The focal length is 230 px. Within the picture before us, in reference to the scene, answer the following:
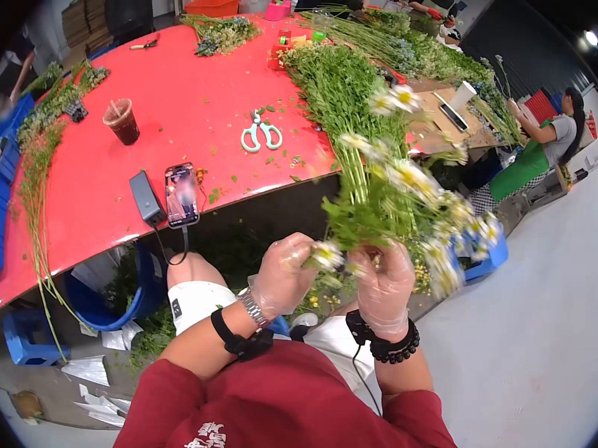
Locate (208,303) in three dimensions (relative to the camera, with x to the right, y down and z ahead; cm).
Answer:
(-23.3, 20.1, 53.3)

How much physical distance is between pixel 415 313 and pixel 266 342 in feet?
4.32

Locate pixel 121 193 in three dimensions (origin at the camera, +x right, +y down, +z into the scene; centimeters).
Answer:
(-44.7, -8.2, 44.9)

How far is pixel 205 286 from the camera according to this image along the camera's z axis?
551 mm

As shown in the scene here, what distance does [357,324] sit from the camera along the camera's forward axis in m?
0.33

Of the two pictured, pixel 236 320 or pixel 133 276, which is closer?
pixel 236 320

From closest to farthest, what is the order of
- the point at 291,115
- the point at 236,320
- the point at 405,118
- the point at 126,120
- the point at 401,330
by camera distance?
the point at 401,330 < the point at 236,320 < the point at 126,120 < the point at 291,115 < the point at 405,118

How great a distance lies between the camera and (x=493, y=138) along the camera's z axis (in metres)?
0.96

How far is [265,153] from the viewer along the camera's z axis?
0.56 metres

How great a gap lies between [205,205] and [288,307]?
31.0 centimetres

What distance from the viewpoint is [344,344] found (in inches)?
22.33

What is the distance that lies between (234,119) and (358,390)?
0.85 meters

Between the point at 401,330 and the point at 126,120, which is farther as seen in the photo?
the point at 126,120

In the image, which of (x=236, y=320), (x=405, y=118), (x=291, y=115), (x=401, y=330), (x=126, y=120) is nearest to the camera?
(x=401, y=330)

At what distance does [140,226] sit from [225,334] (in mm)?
349

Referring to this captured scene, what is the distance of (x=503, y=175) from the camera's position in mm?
1290

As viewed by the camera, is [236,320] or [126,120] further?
[126,120]

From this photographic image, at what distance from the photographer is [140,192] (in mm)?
417

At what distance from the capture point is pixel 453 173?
5.524 ft

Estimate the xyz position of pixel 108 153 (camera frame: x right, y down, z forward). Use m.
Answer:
(-0.561, -0.215, 0.481)

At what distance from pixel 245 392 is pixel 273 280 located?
18.1 cm

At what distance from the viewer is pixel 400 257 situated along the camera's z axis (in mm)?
245

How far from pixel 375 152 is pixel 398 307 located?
44.5 cm
